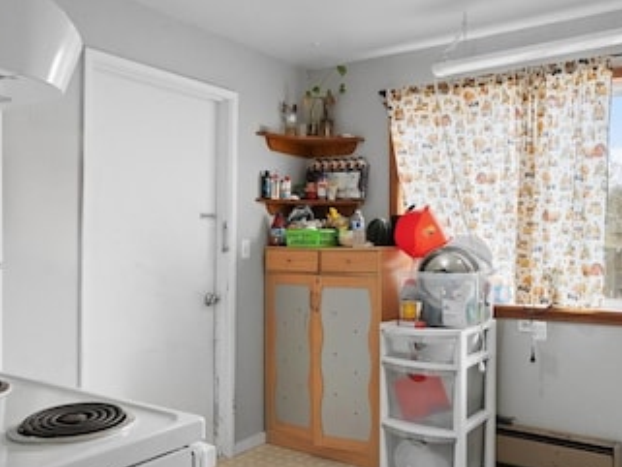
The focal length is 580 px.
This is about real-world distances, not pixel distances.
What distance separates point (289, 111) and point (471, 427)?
2276mm

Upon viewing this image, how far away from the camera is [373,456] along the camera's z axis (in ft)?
10.2

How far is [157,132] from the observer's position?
3231 millimetres

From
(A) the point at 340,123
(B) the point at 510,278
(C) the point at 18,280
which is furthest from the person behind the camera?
(A) the point at 340,123

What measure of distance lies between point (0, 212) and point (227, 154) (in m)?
1.36

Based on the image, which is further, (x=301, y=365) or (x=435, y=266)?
(x=301, y=365)

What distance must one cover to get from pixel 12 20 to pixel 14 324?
1.84m

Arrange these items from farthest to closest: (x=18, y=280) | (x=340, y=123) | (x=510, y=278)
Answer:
(x=340, y=123)
(x=510, y=278)
(x=18, y=280)

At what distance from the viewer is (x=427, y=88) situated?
132 inches

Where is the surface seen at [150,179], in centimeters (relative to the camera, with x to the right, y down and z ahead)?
(-82, -28, 319)

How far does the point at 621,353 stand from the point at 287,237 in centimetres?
198

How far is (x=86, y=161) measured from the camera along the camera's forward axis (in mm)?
2838

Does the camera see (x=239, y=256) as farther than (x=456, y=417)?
Yes

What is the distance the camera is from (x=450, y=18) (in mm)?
3032

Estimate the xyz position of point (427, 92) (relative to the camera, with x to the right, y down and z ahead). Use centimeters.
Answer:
(69, -81, 336)

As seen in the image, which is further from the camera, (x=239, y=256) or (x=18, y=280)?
(x=239, y=256)

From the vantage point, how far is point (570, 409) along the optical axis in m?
2.86

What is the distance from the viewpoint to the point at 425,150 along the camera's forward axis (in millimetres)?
3371

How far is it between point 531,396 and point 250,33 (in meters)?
2.55

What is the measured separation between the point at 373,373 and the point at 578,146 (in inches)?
63.5

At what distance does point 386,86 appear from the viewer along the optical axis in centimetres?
363

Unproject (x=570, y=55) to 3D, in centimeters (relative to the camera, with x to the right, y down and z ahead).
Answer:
(136, -93, 293)

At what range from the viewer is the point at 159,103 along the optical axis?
128 inches
